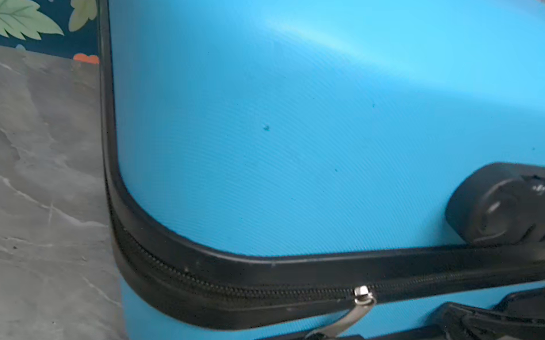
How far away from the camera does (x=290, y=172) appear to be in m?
0.117

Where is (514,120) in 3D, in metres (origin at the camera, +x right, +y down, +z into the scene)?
(0.087, -0.017, 0.129)

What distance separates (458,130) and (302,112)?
0.184 feet

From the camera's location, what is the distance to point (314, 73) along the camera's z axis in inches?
4.13

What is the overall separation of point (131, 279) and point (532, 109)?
0.159 meters

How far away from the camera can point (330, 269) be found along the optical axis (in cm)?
14.0

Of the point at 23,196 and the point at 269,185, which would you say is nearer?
the point at 269,185

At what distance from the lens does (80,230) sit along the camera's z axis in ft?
0.956

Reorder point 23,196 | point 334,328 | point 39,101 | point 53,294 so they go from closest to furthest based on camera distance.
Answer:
point 334,328, point 53,294, point 23,196, point 39,101

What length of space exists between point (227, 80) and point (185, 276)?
0.066 metres

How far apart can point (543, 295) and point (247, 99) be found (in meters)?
0.228

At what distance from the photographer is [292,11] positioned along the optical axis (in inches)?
4.09

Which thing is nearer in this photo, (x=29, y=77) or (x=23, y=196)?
(x=23, y=196)

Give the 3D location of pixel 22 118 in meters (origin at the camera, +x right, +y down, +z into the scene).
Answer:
(-0.214, -0.039, 0.389)

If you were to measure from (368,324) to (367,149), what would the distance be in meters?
0.093

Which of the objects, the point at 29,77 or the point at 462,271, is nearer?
the point at 462,271

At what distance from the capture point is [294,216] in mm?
126

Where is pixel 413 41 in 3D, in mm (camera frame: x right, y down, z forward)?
(42, -35, 114)

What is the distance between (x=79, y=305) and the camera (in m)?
0.243

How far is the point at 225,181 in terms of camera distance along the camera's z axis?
0.118m

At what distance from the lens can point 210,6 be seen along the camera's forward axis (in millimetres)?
103

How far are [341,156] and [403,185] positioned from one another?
2.9 centimetres

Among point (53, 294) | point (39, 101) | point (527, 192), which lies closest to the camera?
point (527, 192)
